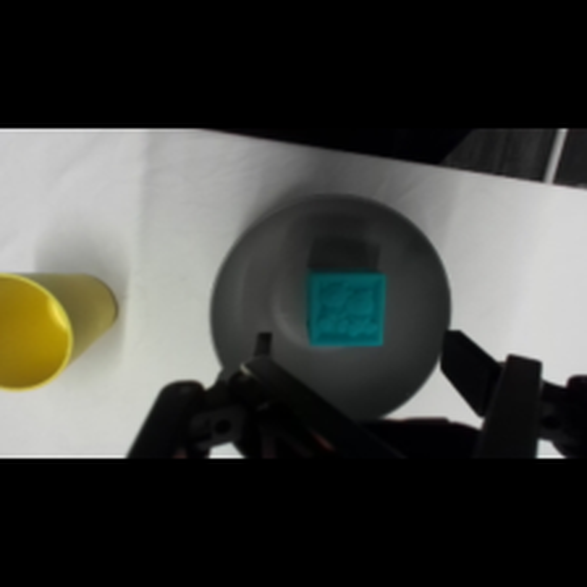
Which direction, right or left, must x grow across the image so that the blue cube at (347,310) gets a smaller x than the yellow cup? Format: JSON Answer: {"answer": "left"}
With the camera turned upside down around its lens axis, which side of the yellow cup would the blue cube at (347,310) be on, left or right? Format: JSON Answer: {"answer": "left"}
